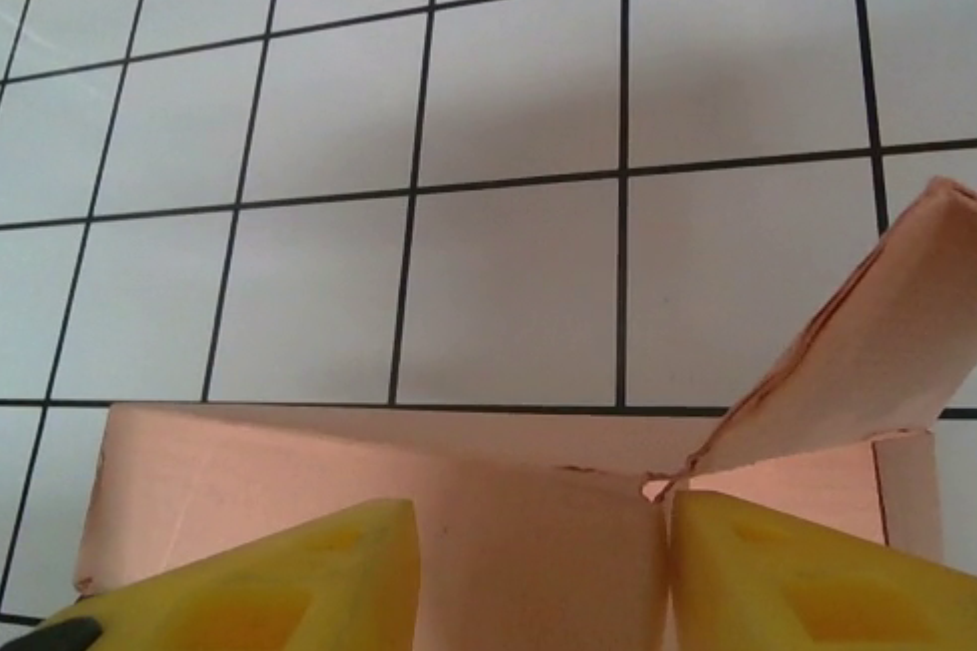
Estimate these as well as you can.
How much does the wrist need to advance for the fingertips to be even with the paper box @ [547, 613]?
0.8cm
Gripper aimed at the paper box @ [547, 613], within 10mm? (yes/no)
no
